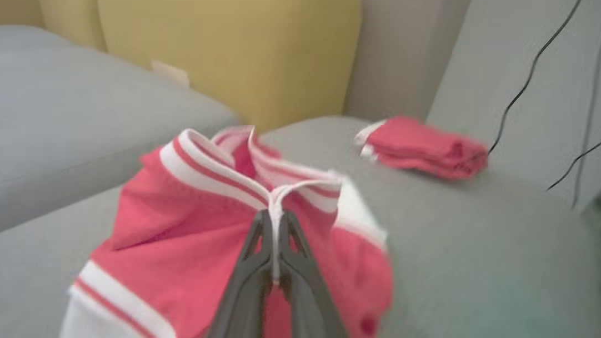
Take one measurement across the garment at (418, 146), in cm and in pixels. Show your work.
Real size ≈ 19.3 cm
Endpoints: (360, 132), (486, 163)
Apparent size = sqrt((486 - 360)^2 + (163 - 132)^2) = 130 px
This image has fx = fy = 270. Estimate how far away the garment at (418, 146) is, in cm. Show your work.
Distance = focal length * real size / apparent size = 270 * 19.3 / 130 = 40.1 cm
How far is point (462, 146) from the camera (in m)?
0.339
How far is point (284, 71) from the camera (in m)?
0.607
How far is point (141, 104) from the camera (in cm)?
58.4
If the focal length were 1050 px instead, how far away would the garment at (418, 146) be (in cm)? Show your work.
Distance = focal length * real size / apparent size = 1050 * 19.3 / 130 = 155.9 cm
